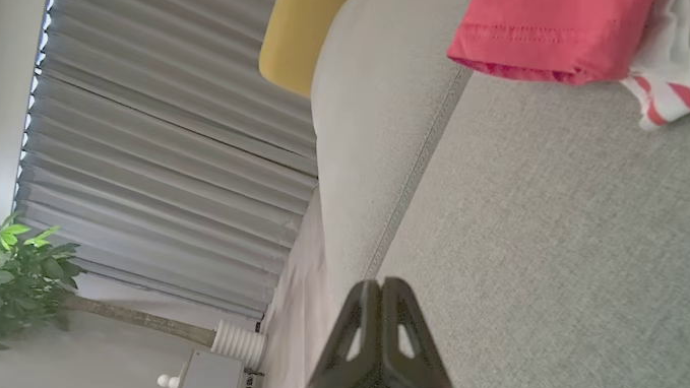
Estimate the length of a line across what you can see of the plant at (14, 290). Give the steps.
Actual size: about 70.0 cm
Opposite edges: (0, 349), (28, 238)
Size in the image = sqrt((28 - 0)^2 + (349 - 238)^2) = 114 px
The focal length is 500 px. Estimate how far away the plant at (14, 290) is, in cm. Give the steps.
Distance = focal length * actual size / size in the image = 500 * 70.0 / 114 = 307.0 cm
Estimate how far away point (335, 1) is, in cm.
250.7
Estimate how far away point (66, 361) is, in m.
3.08
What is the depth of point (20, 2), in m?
3.08
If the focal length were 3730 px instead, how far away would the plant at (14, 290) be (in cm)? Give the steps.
Distance = focal length * actual size / size in the image = 3730 * 70.0 / 114 = 2290.4 cm
